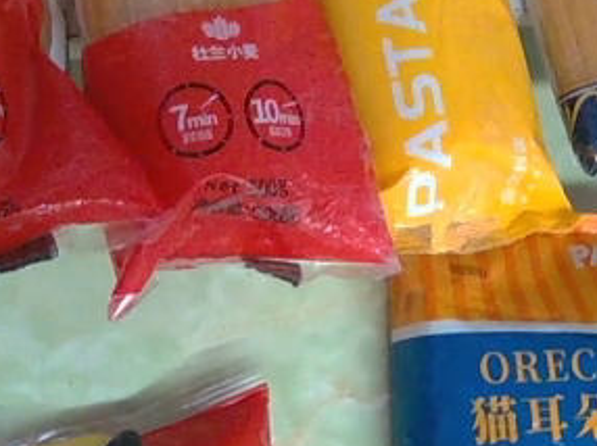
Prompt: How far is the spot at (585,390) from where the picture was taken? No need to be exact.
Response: about 30 cm

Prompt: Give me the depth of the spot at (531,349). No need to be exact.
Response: about 30 cm

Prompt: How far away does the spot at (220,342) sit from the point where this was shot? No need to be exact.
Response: about 31 cm

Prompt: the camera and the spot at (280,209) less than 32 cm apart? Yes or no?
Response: yes

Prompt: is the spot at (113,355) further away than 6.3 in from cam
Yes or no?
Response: yes

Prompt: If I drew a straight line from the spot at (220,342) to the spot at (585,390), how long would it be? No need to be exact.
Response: about 14 cm

